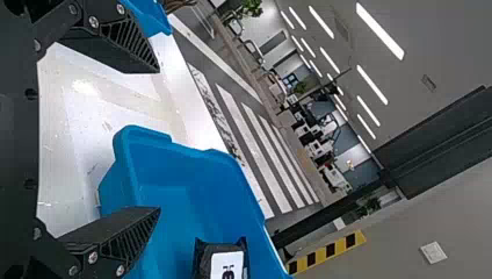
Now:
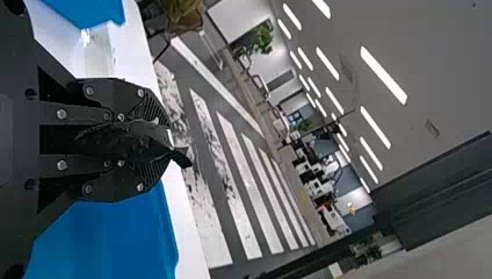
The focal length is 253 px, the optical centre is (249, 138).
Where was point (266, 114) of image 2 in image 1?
[262, 80]
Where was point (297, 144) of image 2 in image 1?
[295, 108]
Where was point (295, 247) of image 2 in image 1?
[301, 205]
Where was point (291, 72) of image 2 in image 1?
[283, 33]
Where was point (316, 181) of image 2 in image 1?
[315, 143]
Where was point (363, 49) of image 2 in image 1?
[359, 5]
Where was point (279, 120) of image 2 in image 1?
[275, 85]
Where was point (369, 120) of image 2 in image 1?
[366, 78]
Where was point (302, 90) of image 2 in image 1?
[295, 51]
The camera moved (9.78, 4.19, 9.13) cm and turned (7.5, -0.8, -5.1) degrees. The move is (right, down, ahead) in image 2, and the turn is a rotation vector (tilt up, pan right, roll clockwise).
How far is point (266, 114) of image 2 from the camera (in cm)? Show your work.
Same point in image 1: (262, 80)
Lens distortion: small
Without the rotation = (262, 80) rotated by (-7.5, 0.8, 5.1) degrees = (269, 115)
Shift in x = 269 - 266 = 3 px, too small to triangulate
Depth by eye ≈ 797.1 cm
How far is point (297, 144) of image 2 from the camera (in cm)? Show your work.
Same point in image 1: (295, 108)
Lens distortion: small
Without the rotation = (295, 108) rotated by (-7.5, 0.8, 5.1) degrees = (299, 146)
Shift in x = 299 - 297 = 2 px, too small to triangulate
Depth by eye ≈ 832.0 cm
